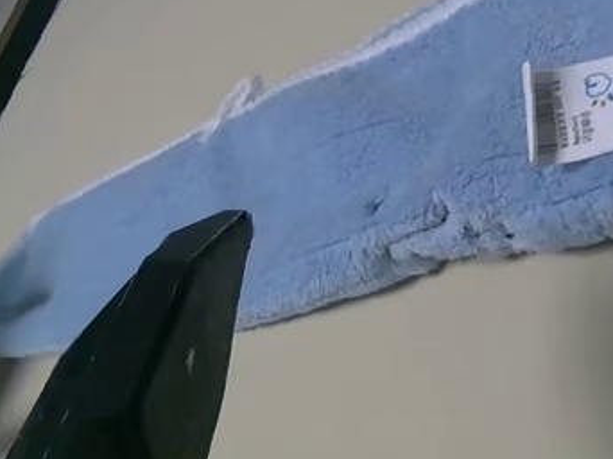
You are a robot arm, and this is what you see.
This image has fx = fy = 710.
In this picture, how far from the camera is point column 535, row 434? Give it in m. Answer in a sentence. Seen from the camera, point column 535, row 434 lies at a depth of 0.175 m.
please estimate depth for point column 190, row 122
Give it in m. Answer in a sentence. Point column 190, row 122 appears at a camera distance of 0.441 m.
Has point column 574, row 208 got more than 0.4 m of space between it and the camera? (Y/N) N
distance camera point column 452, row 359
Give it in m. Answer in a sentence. Seen from the camera, point column 452, row 359 lies at a depth of 0.205 m.
